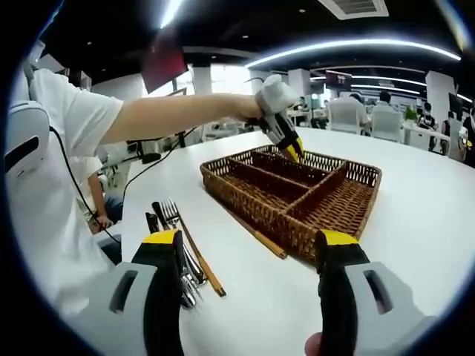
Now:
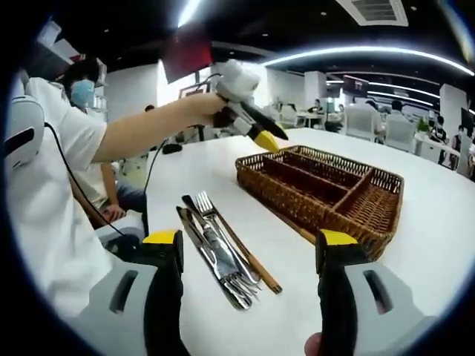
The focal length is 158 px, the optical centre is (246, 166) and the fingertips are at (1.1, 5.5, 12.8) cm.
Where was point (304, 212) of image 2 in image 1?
[258, 215]
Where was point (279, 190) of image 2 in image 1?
[234, 193]
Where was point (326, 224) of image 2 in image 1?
[278, 226]
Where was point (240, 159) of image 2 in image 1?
[205, 164]
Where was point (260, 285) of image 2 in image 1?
[205, 286]
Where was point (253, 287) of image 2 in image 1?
[199, 288]
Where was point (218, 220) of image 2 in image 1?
[179, 224]
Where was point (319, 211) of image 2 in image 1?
[267, 213]
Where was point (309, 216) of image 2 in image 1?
[262, 218]
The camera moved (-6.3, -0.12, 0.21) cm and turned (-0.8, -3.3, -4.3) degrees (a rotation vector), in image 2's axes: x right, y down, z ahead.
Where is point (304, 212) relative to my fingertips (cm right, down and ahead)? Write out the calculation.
Match in image 1: (258, 215)
Lens distortion: too large to triangulate
Estimated depth ≈ 21.4 cm
Right of the camera ≈ 8.6 cm
Down from the camera ≈ 6.8 cm
Offset = (right, down, depth) − fingertips = (8.6, 6.8, 21.4) − (1.1, 5.5, 12.8) = (7.5, 1.3, 8.6) cm
Would the fingertips close on that exact spot? no
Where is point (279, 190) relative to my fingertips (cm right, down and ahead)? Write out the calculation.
Match in image 1: (234, 193)
Lens distortion: small
Corrected for the turn = (234, 193) rotated by (0.8, 3.3, 4.3) degrees = (241, 190)
Shift in x = 241 − 279 = -38 px
Pixels from centre = 241 − 246 = -5 px
Depth = (focal length × move right − pixels from centre × move ahead) / shift = (158 × (-6.3) − (-5) × 0.21) / (-38) = (-995.4 − (-1.05)) / (-38) = -994.35 / (-38) = 26.2 cm
Right of the camera ≈ 5.6 cm
Down from the camera ≈ 4.2 cm
Offset = (right, down, depth) − fingertips = (5.6, 4.2, 26.2) − (1.1, 5.5, 12.8) = (4.5, -1.3, 13.4) cm
Would the fingertips close on that exact spot? no
